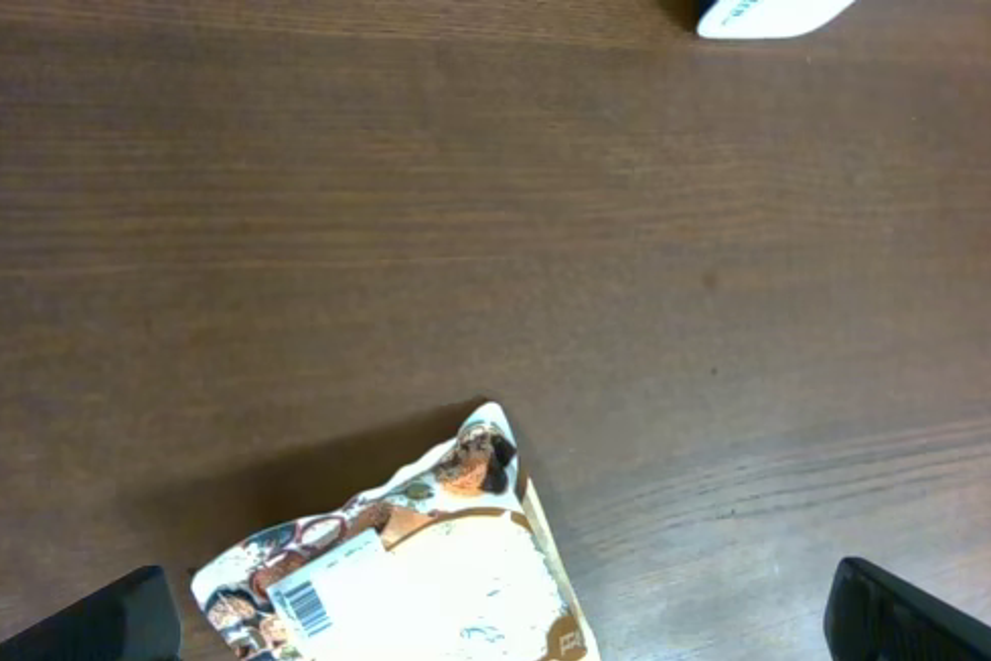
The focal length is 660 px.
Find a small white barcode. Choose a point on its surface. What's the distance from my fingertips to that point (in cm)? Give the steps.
Where the fingertips would meet: at (501, 598), depth ≈ 9.5 cm
Small white barcode: at (305, 599), depth ≈ 27.1 cm
Forward = object depth - fingertip depth = 27.1 - 9.5 = 17.6 cm
Right of the fingertips ≈ -8.3 cm
Down from the fingertips ≈ 6.3 cm
Distance = √(forward² + right² + down²) = √(17.6² + (-8.3)² + 6.3²) = 20.5 cm
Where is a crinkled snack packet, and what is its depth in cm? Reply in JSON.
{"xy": [394, 607], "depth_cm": 28.9}
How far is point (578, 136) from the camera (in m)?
0.341
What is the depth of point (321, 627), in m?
0.276
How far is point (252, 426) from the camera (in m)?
0.290
